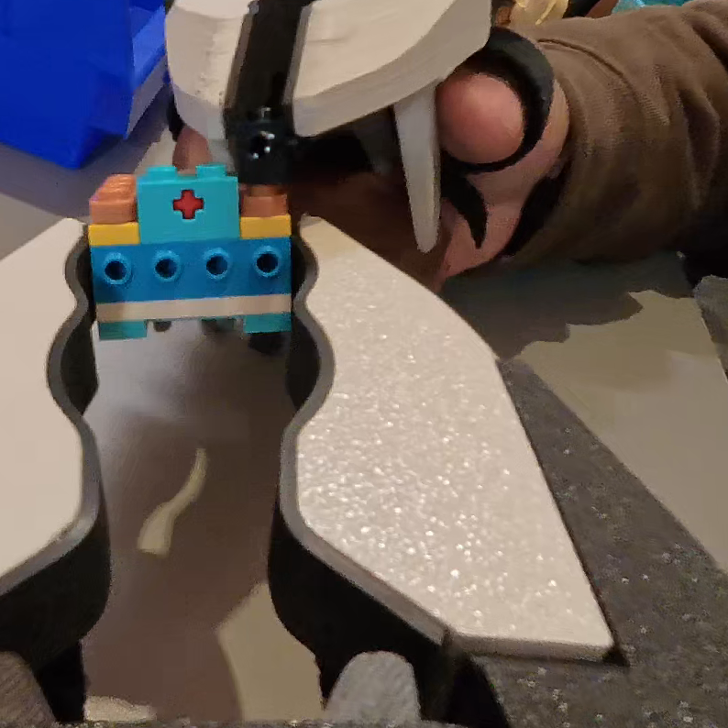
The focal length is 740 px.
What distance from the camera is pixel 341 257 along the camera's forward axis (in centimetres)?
11.5

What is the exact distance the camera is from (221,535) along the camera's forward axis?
208 mm

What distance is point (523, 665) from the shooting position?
0.227ft

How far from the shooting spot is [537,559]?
7.7 cm

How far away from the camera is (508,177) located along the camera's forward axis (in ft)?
0.837

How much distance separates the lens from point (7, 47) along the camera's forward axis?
0.244 metres

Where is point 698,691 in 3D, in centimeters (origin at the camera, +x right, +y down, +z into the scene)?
(2.4, 2.5, 7.0)

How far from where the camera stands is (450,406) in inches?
3.64

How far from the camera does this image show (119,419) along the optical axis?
0.712ft

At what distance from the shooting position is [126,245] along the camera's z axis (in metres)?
0.111

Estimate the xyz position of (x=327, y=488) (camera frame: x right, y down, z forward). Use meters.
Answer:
(-0.005, 0.012, 0.079)
